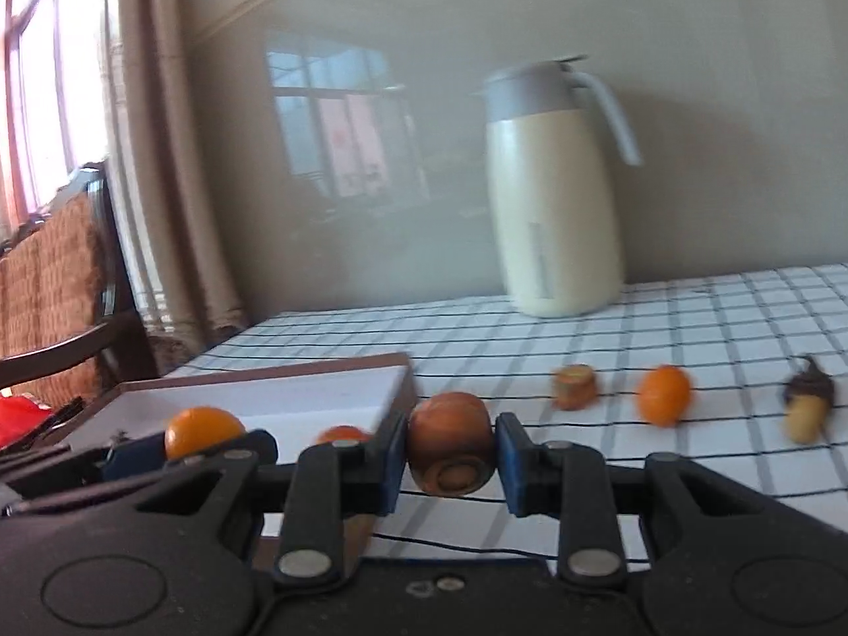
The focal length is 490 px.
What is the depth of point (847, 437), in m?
0.206
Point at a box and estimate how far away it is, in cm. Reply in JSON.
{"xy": [278, 403], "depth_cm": 39.8}
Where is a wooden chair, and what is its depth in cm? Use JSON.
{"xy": [48, 308], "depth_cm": 92.9}
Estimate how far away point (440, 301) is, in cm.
69.1
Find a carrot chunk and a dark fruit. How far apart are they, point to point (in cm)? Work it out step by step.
Carrot chunk: pixel (452, 443), depth ≈ 12.4 cm
Dark fruit: pixel (807, 407), depth ≈ 21.3 cm
Offset in the image plane ≈ 19.4 cm
Depth offset = 21.3 - 12.4 = 8.9 cm
Straight-line distance = sqrt(offset in the image plane^2 + depth offset^2) = sqrt(19.4^2 + 8.9^2) = 21.3 cm
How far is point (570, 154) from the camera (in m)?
0.461
